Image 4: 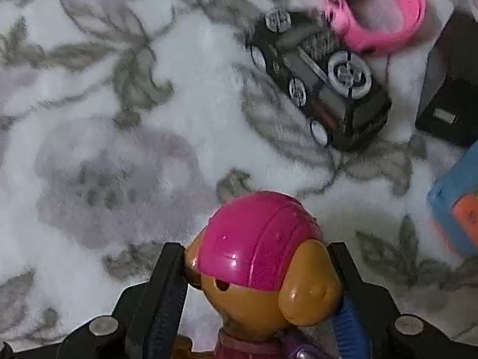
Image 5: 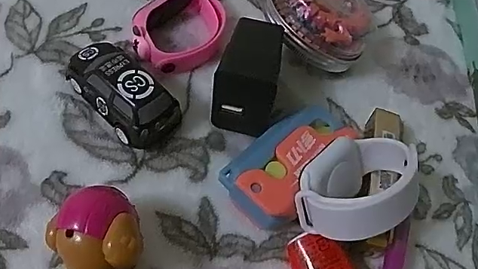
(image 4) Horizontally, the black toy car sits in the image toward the right.
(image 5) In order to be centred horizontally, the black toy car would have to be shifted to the right.
